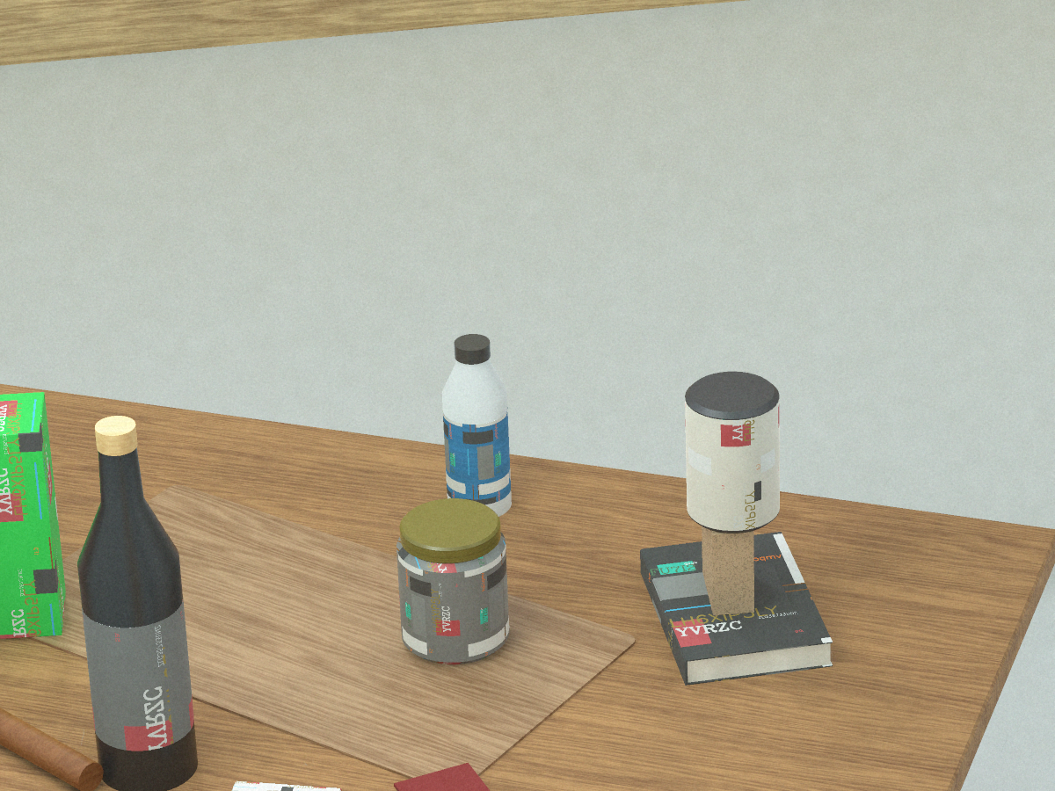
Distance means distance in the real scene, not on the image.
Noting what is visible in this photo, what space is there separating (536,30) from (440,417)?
1.194 meters

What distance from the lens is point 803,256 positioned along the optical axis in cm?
524.3

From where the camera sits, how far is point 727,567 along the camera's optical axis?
312.3 centimetres

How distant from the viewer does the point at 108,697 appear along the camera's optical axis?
295.7 centimetres

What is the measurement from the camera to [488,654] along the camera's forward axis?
123.29 inches

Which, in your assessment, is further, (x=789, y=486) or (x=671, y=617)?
(x=789, y=486)

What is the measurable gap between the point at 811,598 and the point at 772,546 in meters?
0.086

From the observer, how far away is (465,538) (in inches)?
121.67

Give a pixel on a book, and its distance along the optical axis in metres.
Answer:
[738,637], 3.115 metres

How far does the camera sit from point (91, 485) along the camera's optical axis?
3.407 m

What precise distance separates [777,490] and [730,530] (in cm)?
5.0

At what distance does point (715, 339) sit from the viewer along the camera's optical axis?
198.64 inches

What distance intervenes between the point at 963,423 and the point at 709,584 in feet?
5.657

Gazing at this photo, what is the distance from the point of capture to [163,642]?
2937 mm

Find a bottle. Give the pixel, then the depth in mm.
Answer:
(134,628), 2921 mm

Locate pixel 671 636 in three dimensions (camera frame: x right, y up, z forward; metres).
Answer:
(0.115, -0.193, 3.137)

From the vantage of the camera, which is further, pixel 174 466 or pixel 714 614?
pixel 174 466

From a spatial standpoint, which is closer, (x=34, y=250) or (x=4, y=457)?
(x=4, y=457)

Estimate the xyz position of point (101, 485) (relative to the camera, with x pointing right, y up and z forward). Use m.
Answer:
(-0.314, -0.066, 2.896)
